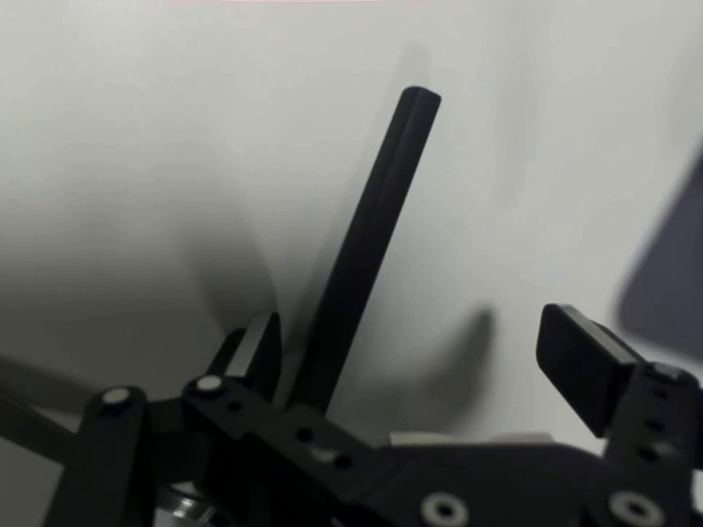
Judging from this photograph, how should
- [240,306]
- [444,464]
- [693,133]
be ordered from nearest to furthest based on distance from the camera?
[444,464] → [240,306] → [693,133]

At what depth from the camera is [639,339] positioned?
0.24m

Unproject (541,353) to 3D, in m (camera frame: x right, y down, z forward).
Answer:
(0.058, 0.028, 0.169)

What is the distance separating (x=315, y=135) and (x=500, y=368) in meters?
0.12

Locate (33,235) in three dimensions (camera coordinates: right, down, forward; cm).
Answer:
(-8.0, -0.7, 13.1)

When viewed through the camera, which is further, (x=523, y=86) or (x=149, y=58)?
(x=523, y=86)

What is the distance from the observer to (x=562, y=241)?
8.06 inches

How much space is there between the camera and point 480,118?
0.17 metres

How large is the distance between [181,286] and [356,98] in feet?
0.24

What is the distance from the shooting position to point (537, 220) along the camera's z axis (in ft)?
0.64

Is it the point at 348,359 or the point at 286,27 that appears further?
the point at 348,359

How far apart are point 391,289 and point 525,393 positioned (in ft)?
0.28

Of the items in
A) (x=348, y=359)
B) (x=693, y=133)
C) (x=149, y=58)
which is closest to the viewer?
(x=149, y=58)

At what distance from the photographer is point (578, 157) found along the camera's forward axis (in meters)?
0.19

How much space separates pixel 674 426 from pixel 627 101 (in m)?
0.14

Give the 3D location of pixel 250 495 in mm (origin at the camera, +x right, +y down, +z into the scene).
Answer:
(-18, 42, 96)

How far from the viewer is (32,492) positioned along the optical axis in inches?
6.07

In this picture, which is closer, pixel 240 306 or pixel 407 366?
pixel 240 306

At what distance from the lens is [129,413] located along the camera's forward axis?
0.10 meters

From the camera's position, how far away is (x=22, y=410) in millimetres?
142

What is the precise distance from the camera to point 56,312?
0.456 feet

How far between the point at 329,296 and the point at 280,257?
0.065 ft

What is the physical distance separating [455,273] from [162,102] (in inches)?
4.36
